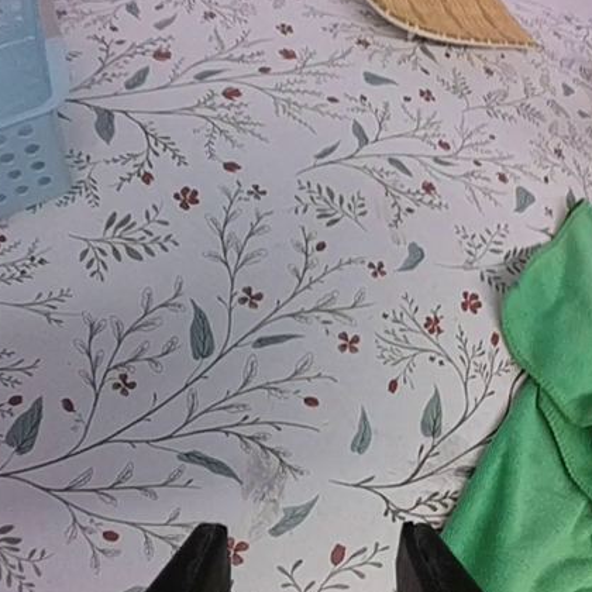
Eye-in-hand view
> Quick one: left or right to back the gripper off from the green towel at (x=550, y=523)?
left
> Does 5 centimeters of forward motion undershoot the green towel at (x=550, y=523), in terms of where the gripper's fingertips end up?
Yep
